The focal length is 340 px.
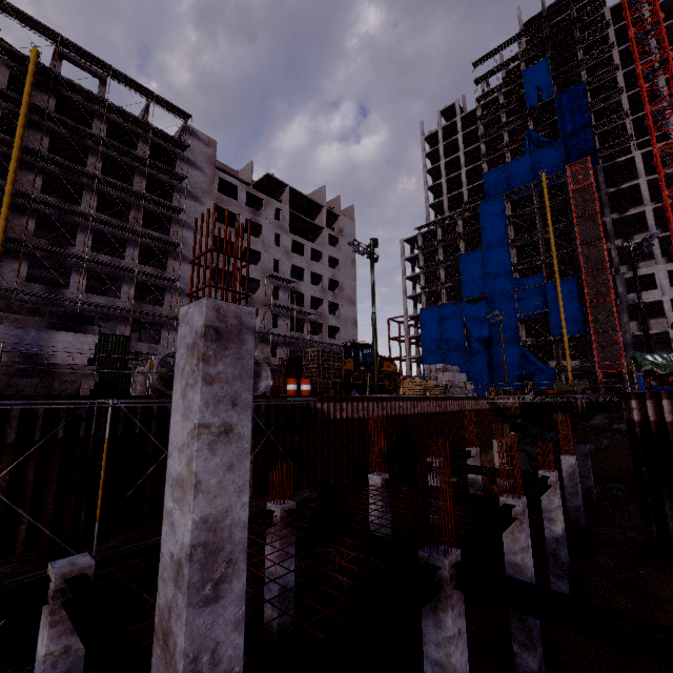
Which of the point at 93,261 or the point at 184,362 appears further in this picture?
the point at 93,261

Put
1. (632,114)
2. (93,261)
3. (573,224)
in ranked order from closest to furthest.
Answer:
(93,261) → (573,224) → (632,114)

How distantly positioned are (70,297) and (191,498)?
35.0 meters

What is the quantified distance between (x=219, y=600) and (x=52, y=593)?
5.23 m

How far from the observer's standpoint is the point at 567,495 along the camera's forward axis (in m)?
17.2

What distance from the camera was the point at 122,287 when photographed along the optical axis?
3284 cm

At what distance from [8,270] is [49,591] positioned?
31.3 meters

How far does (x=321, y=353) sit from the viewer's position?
19.3 meters

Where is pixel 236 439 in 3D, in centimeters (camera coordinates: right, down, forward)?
(-103, 105, 345)

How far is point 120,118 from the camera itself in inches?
1300

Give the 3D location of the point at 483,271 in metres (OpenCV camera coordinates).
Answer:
(23.74, -10.47, 54.47)

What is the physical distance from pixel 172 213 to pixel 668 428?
4322cm

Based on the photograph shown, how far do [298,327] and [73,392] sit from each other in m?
47.2

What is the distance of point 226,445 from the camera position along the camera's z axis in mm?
3365

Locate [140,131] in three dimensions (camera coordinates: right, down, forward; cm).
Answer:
(-2102, -2192, 3606)

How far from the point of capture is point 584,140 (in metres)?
50.8

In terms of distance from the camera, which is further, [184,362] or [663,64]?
[663,64]

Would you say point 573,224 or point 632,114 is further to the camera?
point 632,114

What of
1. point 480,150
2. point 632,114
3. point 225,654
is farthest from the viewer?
point 480,150

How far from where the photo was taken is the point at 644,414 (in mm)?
14820

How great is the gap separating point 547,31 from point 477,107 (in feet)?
46.9

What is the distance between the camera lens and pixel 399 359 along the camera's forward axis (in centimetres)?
6919

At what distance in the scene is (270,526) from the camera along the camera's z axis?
9.48 m
